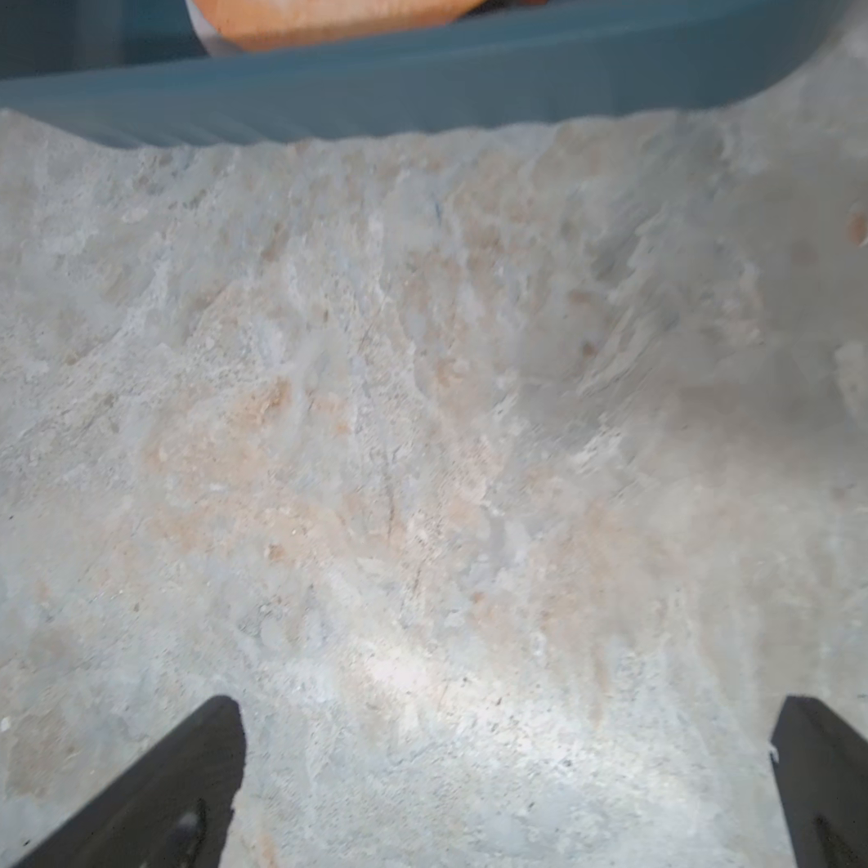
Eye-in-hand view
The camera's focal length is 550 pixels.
[request] Please say distance from gripper finger tip until the teal storage box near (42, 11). Report lengths in metres.
[reply] Around 0.369 m
